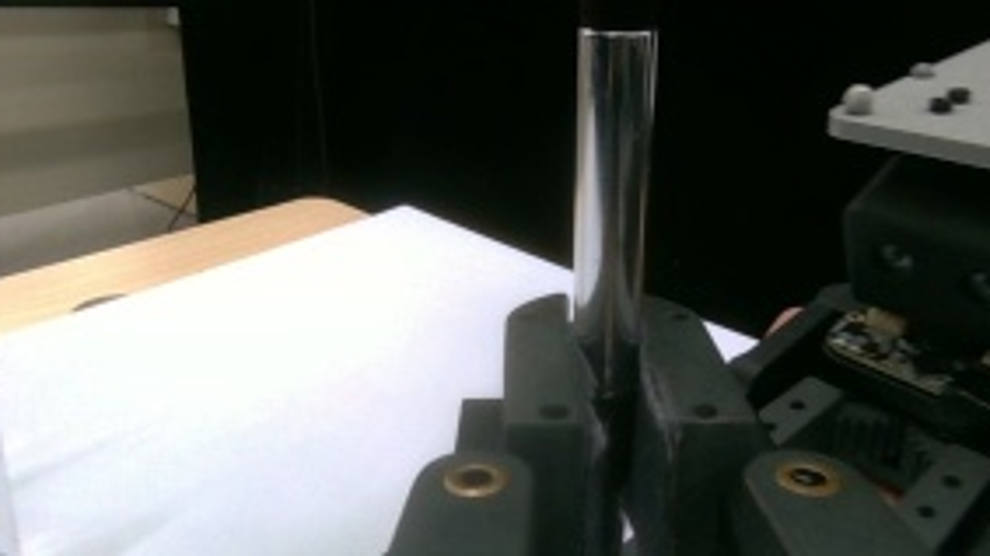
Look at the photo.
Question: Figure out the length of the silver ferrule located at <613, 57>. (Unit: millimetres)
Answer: ~41 mm.

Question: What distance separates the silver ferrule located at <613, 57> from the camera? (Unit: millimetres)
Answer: ~80 mm.

